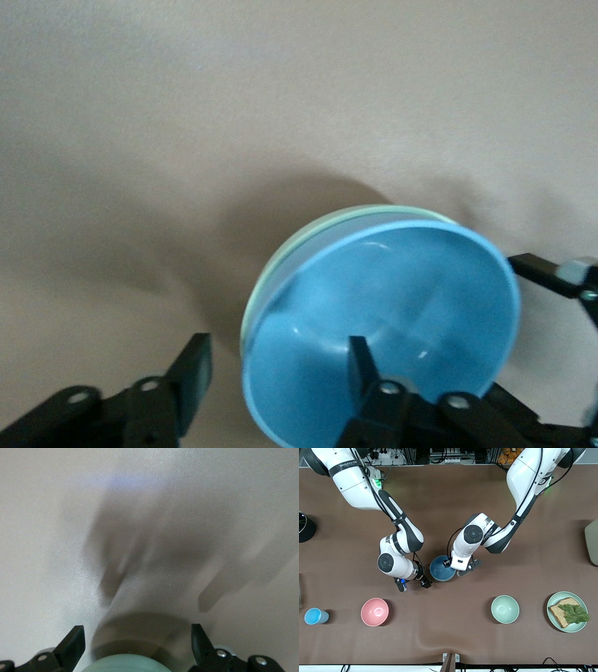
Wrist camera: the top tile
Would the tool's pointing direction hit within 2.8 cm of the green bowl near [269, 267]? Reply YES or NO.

NO

